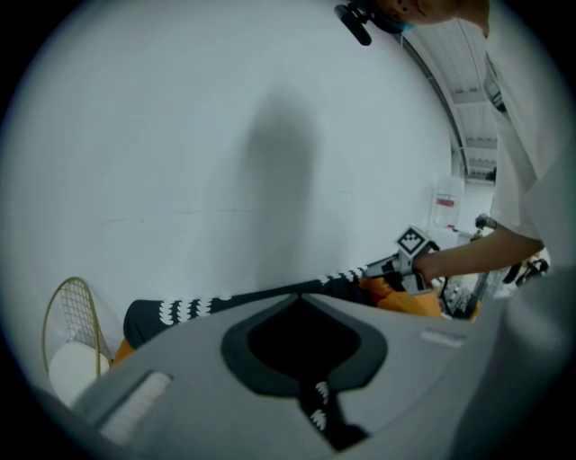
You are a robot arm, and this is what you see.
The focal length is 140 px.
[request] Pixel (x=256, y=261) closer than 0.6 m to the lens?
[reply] Yes.
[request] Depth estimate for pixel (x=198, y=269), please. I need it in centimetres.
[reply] 39.6 cm.
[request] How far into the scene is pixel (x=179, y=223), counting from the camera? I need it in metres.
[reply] 0.341 m.
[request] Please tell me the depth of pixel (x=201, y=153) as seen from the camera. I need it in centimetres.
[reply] 31.9 cm.
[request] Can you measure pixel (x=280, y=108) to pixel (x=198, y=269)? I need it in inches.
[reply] 24.2 in.
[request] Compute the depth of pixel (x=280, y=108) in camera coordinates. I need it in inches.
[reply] 14.5 in.
